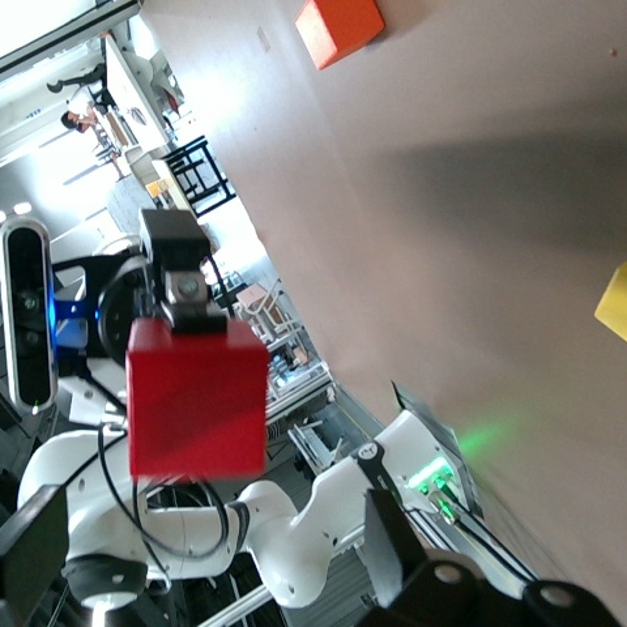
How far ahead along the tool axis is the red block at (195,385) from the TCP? 0.071 meters
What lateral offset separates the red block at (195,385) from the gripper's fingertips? left 0.016 meters
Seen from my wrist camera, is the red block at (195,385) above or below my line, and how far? up 0.019 meters
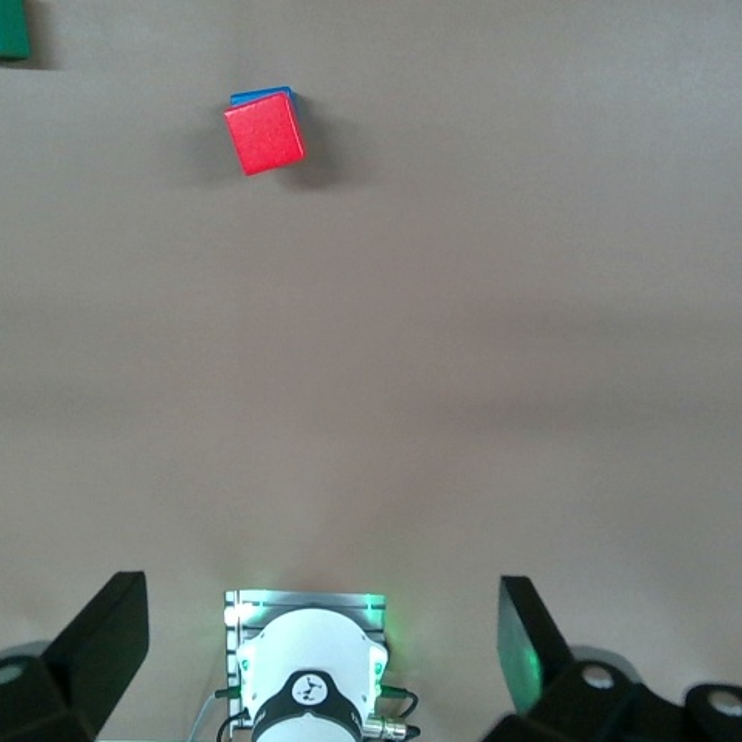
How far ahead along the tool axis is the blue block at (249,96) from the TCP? 0.357 meters
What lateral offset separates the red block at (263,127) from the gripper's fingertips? left 0.066 meters
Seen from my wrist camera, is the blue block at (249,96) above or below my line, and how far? up 0.248 meters
